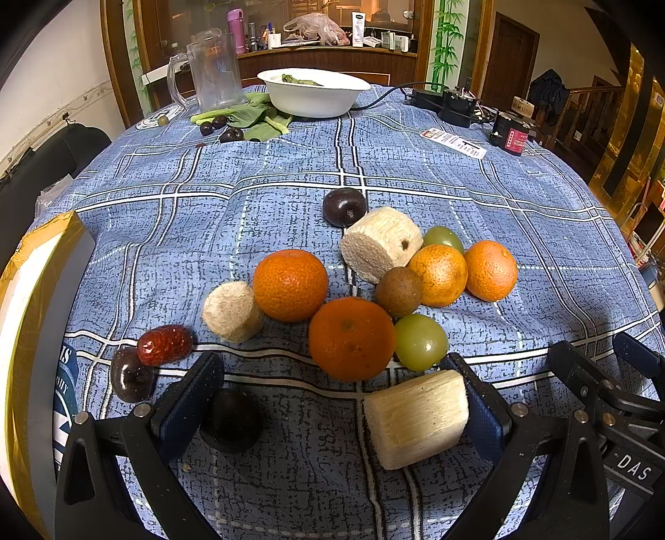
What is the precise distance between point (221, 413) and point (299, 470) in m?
0.04

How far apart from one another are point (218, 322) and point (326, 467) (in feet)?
0.26

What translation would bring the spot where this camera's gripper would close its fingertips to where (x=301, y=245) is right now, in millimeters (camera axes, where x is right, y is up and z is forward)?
(-18, 56, 24)

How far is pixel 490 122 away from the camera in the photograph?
326 mm

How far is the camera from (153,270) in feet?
0.44

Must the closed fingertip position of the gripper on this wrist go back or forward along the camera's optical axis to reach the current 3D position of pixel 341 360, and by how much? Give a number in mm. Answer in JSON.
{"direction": "back", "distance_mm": 41}

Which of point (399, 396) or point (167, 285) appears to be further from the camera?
point (167, 285)

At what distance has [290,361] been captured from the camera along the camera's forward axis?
0.11 m

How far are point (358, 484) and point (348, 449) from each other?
17 mm

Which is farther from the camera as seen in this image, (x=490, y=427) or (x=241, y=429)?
(x=241, y=429)

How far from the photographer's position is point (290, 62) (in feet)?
2.29

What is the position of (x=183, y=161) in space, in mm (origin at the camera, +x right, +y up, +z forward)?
(-144, 115, 199)

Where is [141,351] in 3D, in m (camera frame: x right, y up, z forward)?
(-0.086, -0.032, 0.089)

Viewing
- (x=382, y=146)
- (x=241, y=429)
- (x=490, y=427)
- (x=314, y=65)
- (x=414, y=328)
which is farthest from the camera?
(x=314, y=65)

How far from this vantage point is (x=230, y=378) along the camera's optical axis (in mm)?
104

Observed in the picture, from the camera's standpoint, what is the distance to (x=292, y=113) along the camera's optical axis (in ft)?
0.89

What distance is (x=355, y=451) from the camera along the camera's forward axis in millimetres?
86

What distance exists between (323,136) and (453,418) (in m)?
0.27

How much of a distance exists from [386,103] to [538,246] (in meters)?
0.33

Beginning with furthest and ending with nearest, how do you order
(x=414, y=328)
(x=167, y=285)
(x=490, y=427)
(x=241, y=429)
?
(x=167, y=285), (x=414, y=328), (x=241, y=429), (x=490, y=427)

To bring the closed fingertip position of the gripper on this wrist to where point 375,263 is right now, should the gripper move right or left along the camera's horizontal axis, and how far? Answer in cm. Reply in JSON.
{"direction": "right", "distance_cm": 2.1}

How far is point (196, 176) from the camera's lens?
199mm

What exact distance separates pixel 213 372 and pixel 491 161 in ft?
1.10

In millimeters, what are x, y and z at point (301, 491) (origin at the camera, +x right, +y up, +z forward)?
(-12, -86, 77)

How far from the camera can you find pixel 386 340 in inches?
3.67

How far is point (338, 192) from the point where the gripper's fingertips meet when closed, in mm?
94
